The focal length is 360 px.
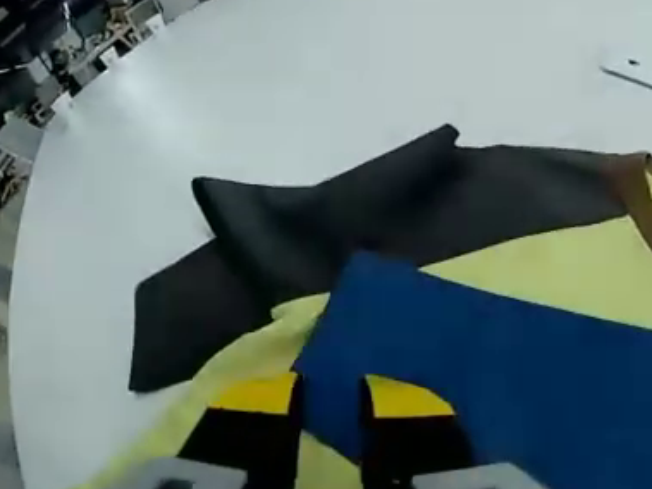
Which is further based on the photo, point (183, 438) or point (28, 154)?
point (28, 154)

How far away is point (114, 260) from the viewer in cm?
27.9

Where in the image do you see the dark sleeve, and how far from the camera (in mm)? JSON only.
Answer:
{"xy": [269, 241], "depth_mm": 190}

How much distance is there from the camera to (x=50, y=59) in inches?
141.04

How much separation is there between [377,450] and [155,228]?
27.0cm

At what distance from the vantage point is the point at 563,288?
0.455ft

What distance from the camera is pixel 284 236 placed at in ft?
0.630

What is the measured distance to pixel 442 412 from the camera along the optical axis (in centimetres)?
8.6

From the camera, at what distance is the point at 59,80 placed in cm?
376.8

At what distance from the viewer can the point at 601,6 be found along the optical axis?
0.273 m

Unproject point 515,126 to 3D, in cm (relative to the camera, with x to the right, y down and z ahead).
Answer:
(12.9, -7.7, 21.2)

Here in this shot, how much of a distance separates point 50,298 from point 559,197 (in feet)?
1.408

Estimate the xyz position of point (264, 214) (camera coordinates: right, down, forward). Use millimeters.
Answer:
(-35, -17, 201)

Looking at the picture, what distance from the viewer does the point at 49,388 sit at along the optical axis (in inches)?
8.39

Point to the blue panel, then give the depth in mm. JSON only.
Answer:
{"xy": [578, 398], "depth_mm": 108}

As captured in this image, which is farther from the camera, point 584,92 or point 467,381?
point 584,92

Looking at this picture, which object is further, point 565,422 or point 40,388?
point 40,388

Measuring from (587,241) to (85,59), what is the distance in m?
5.247

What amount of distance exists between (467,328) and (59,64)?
5.835 meters
